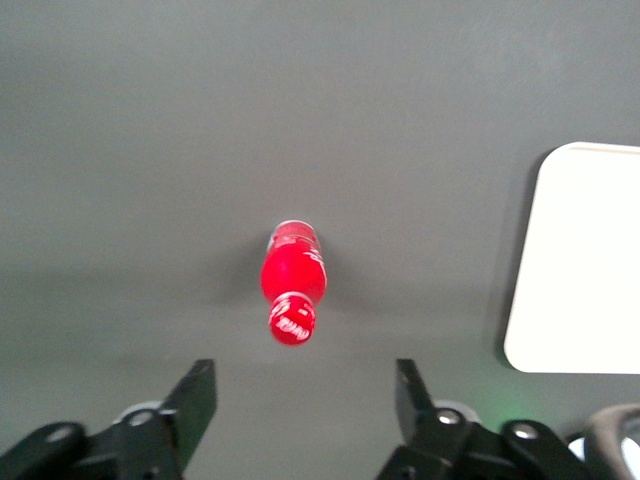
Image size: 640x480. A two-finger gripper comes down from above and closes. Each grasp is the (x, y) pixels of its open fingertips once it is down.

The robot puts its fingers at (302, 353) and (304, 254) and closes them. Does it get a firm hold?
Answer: Yes

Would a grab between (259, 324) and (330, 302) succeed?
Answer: Yes

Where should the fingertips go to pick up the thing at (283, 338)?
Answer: [[254, 306], [329, 304]]

